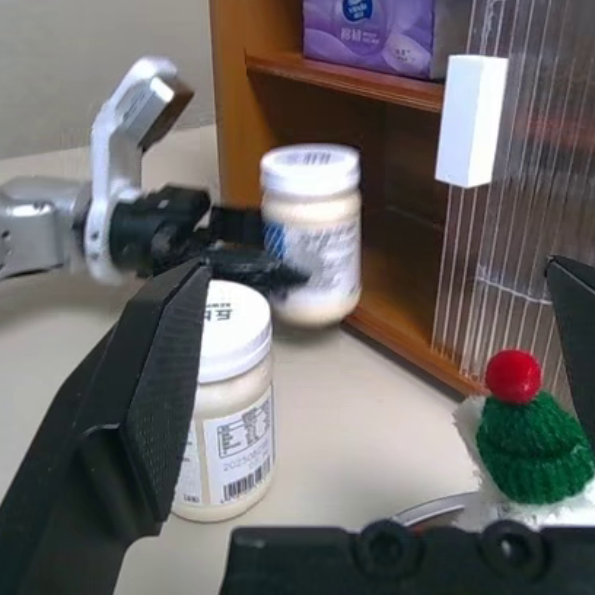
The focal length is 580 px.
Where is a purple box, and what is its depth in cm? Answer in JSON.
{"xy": [379, 12], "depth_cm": 32.7}
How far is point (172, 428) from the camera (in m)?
0.084
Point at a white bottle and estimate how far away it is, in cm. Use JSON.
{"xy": [312, 204], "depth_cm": 31.3}
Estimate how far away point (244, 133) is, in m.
0.411
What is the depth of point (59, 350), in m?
0.354
